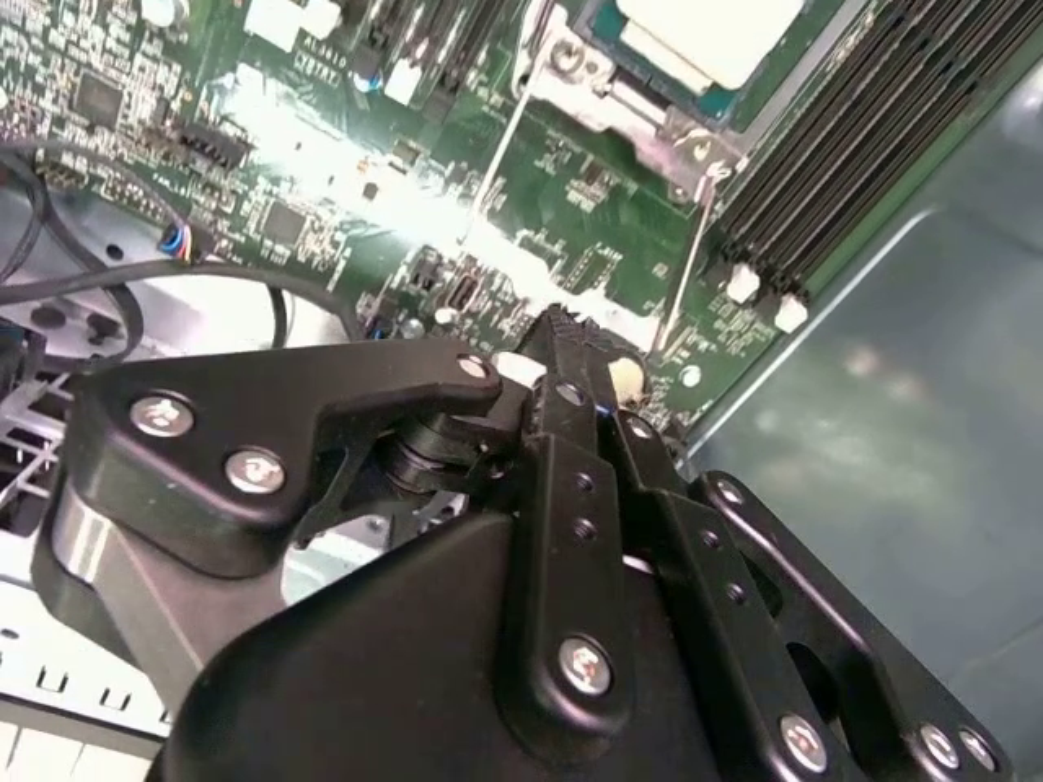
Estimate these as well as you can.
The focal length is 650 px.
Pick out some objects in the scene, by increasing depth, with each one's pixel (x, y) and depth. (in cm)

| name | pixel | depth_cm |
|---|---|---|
| black cable | [165, 206] | 18.2 |
| black cable | [33, 184] | 19.1 |
| green circuit board | [349, 188] | 19.7 |
| black cable | [123, 300] | 20.3 |
| black cable | [277, 298] | 22.1 |

